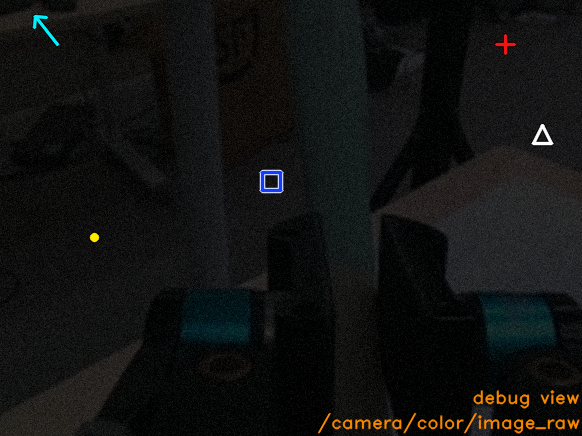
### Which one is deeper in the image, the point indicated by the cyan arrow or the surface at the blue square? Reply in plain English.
I'd go with the surface at the blue square.

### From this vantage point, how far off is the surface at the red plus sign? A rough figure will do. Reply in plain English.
Approximately 3.2 m.

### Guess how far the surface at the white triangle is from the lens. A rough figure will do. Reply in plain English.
It's roughly 2.4 m from the lens.

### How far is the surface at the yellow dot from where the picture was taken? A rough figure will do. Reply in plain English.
Somewhere near 1.9 m.

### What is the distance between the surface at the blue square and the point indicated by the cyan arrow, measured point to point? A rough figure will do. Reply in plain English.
The distance is about 0.9 m.

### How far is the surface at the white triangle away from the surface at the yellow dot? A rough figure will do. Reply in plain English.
Around 1.6 m, point to point.

